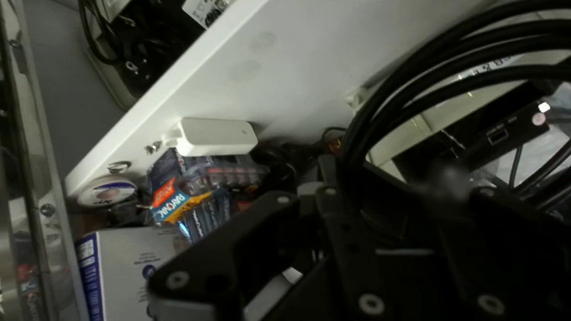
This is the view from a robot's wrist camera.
Which is farther from the spot the photo was taken from, the white adapter at (x=218, y=136) or the spot at pixel (x=245, y=211)?
the white adapter at (x=218, y=136)
Identify the one closer to the camera: the spot at pixel (x=153, y=288) or the tool box at (x=387, y=156).
the spot at pixel (x=153, y=288)
How far does the battery pack at (x=171, y=202) lie from the point of view of this shot?
roughly 26.4 cm
What's the camera's distance to the spot at pixel (x=272, y=50)?
roughly 22.8 cm
What's the z-distance of the spot at pixel (x=151, y=193) from the camera?
roughly 28.5 cm
Range to the spot at pixel (x=36, y=213)?
roughly 25.6 cm
Need depth of the spot at pixel (x=199, y=80) from the camera.
roughly 22.3 cm
Between the battery pack at (x=171, y=202) and the white adapter at (x=218, y=136), how far is it?
roughly 6.6 cm
